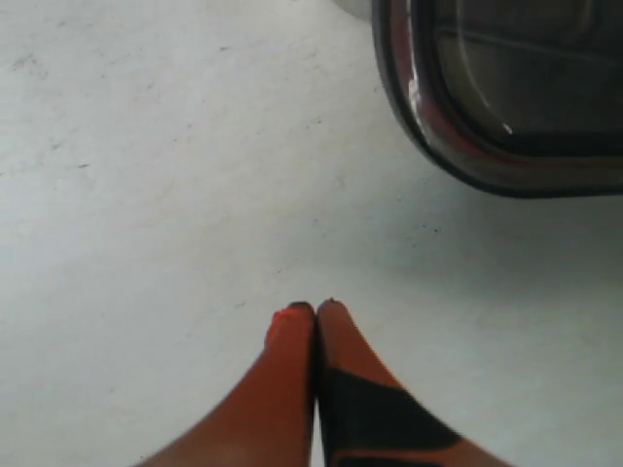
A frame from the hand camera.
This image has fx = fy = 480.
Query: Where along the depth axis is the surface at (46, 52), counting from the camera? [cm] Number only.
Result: 14.1
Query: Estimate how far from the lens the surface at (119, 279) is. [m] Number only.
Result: 0.160
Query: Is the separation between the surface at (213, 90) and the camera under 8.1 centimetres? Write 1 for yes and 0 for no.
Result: 0
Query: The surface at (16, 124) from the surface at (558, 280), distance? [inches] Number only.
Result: 7.9
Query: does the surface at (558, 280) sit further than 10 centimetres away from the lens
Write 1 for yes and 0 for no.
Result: 1
